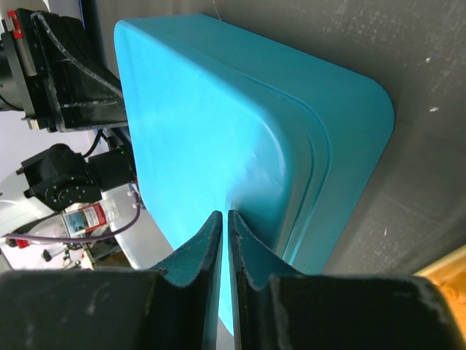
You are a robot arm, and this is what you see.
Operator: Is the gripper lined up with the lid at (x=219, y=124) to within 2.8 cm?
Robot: No
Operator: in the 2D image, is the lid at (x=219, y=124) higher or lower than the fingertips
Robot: Higher
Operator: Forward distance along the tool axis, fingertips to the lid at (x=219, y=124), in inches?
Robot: 0.8 in
